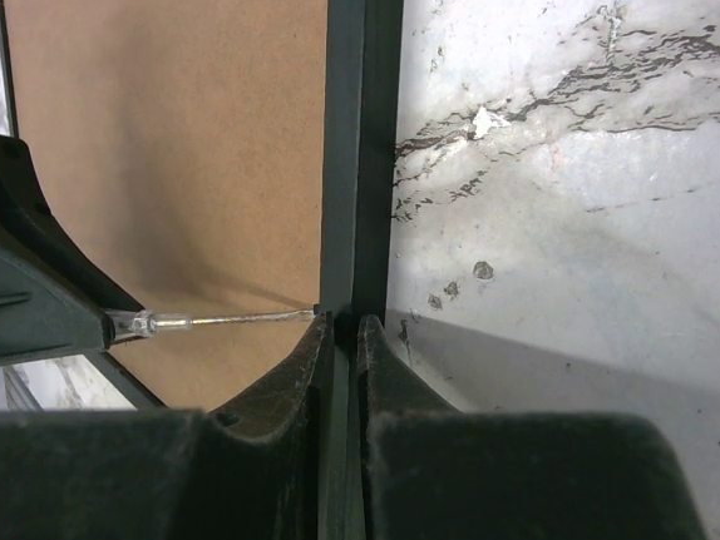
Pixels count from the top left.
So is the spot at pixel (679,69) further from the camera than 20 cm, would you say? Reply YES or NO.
NO.

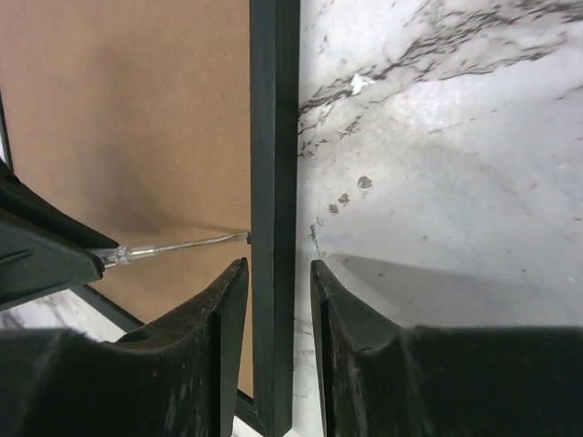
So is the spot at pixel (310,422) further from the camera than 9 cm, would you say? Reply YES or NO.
YES.

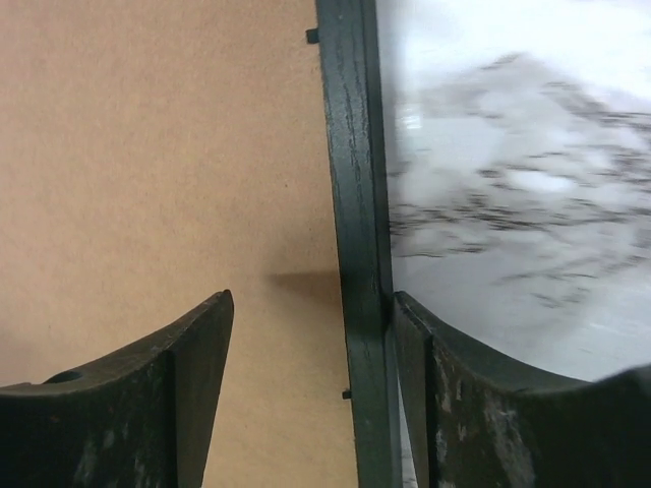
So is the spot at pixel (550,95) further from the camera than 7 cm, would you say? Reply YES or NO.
YES.

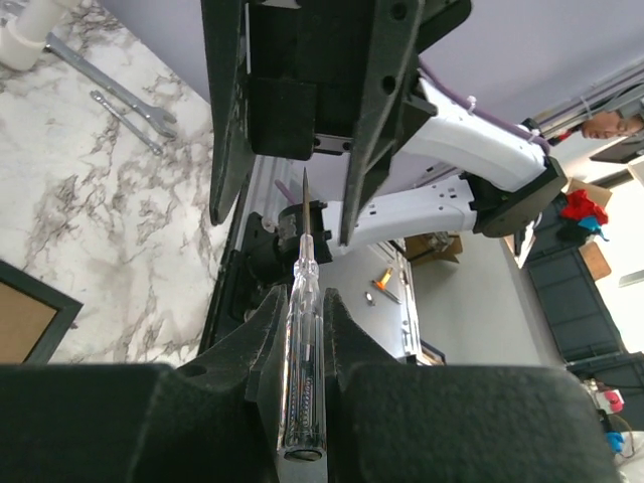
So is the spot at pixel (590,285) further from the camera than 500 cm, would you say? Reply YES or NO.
NO.

